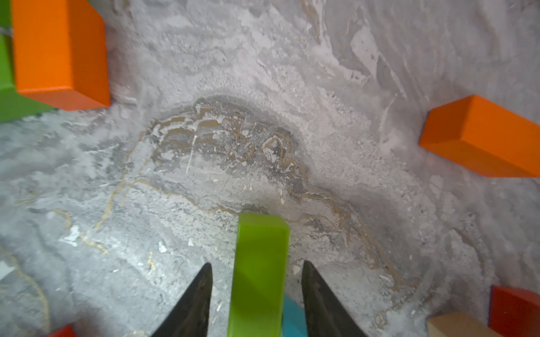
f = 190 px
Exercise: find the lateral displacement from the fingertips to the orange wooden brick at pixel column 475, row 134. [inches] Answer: Close to 5.3 in to the right.
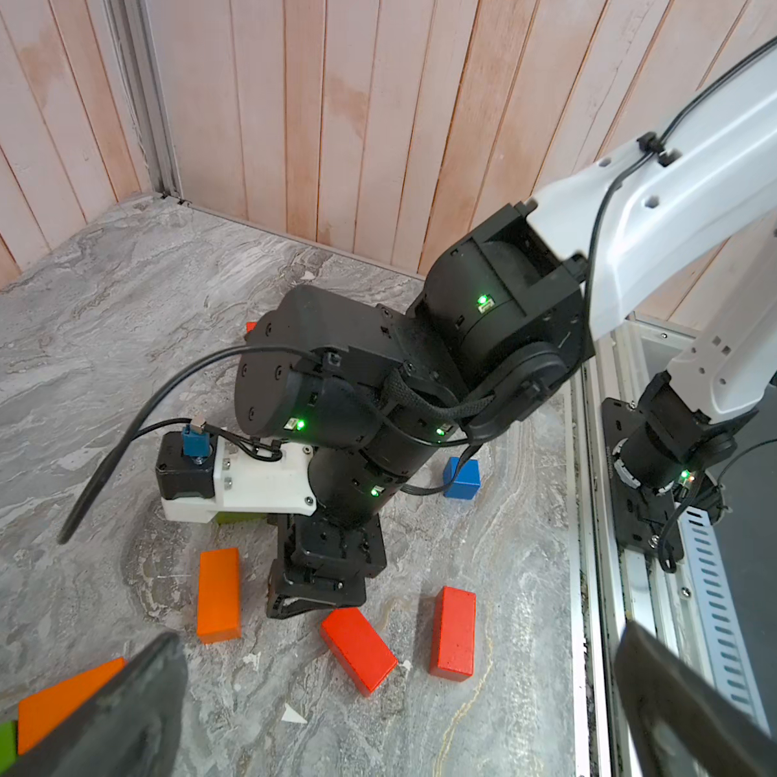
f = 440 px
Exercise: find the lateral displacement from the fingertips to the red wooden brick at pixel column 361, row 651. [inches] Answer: Close to 1.1 in to the left.
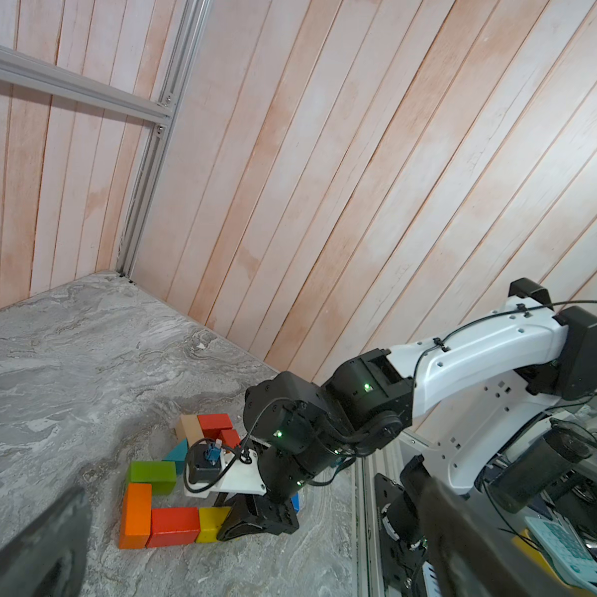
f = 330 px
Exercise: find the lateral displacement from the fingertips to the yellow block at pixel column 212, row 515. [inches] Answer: Close to 2.2 in to the left.
